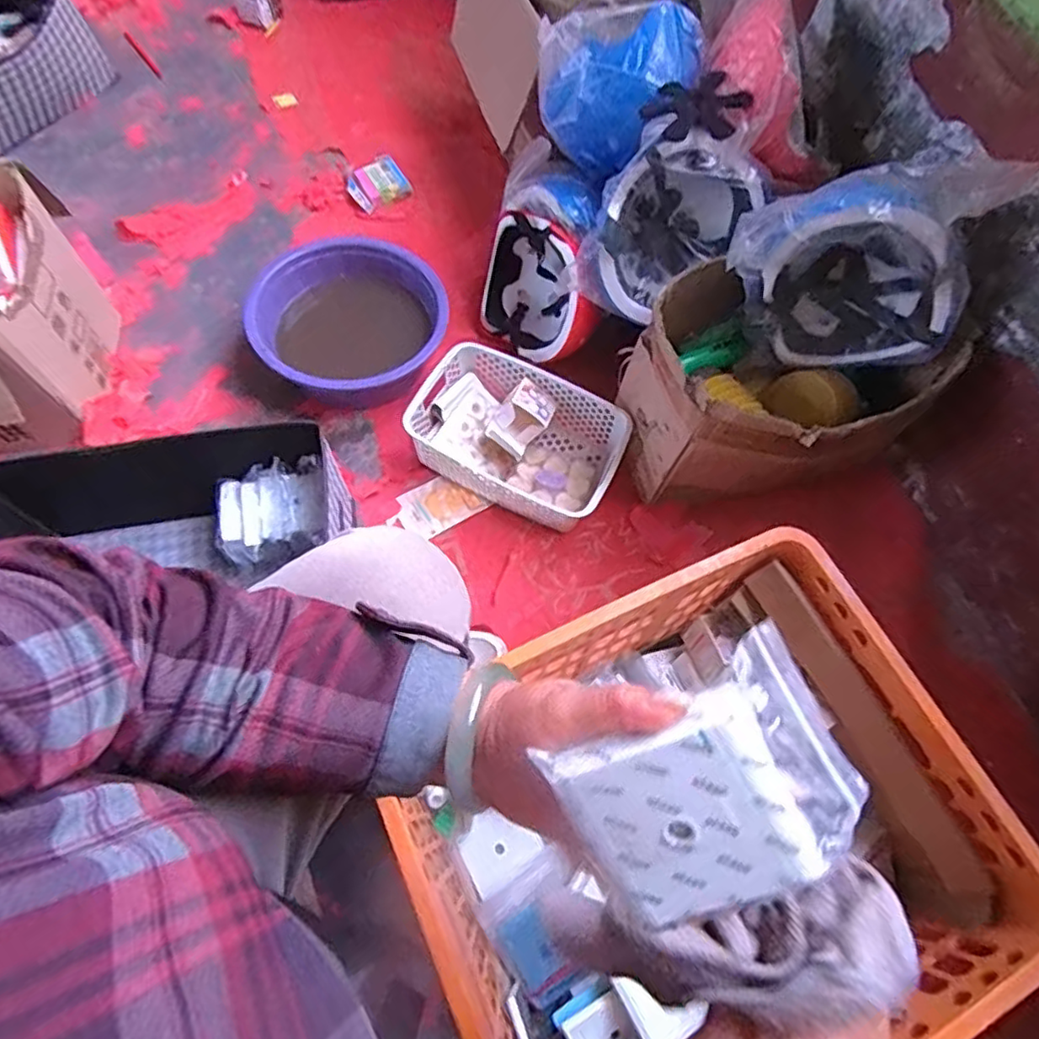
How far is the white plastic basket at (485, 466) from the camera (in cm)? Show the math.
Endpoints: (420, 386), (612, 482)
Actual size ≈ 32.0 cm
Apparent size = √((612 − 420)² + (482 − 386)²) = 215 px
Focal length ≈ 640 px
Depth = focal length × actual size / apparent size = 640 × 32.0 / 215 = 95.3 cm
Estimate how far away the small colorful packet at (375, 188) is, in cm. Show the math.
Endpoints: (350, 198), (402, 171)
Actual size ≈ 11.2 cm
Apparent size = √((402 − 350)² + (198 − 171)²) = 59 px
Depth = focal length × actual size / apparent size = 640 × 11.2 / 59 = 121.5 cm
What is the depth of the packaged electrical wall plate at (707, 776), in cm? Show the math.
Endpoints: (594, 861), (829, 726)
Actual size ≈ 11.3 cm
Apparent size = √((829 − 594)² + (861 − 726)²) = 271 px
Depth = focal length × actual size / apparent size = 640 × 11.3 / 271 = 26.7 cm
